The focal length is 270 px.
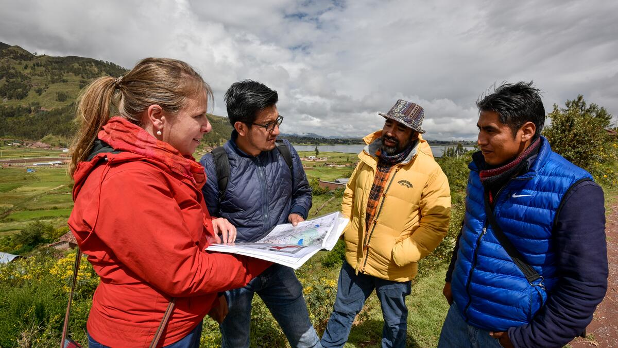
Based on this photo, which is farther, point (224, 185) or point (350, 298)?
point (350, 298)

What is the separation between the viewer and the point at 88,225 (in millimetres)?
1146

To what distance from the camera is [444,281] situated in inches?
233

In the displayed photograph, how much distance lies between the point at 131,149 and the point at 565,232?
2.25 meters

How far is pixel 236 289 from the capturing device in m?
2.17

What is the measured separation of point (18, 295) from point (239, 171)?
4.42 meters

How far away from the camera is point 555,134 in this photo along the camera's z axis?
8422mm

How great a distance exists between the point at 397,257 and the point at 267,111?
5.80ft

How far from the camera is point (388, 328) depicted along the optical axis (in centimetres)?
274

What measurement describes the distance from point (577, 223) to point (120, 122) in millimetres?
2403

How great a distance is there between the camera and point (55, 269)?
217 inches

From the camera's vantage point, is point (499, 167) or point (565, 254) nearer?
point (565, 254)

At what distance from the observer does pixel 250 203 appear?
7.11ft

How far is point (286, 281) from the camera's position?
221cm

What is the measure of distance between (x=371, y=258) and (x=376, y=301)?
3.07 meters

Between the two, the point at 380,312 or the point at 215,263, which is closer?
the point at 215,263

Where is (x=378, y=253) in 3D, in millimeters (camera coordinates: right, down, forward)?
(681, 774, 2615)

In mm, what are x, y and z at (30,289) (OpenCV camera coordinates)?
(-4340, 1799, 4176)

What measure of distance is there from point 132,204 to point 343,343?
2623 millimetres

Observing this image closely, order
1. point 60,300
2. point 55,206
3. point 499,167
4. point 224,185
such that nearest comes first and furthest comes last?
1. point 499,167
2. point 224,185
3. point 60,300
4. point 55,206

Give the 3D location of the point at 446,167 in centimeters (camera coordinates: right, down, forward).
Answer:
(1363, -61, 2650)

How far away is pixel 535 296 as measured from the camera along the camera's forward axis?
1.60 metres

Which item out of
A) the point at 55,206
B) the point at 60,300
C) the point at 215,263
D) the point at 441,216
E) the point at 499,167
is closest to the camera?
the point at 215,263
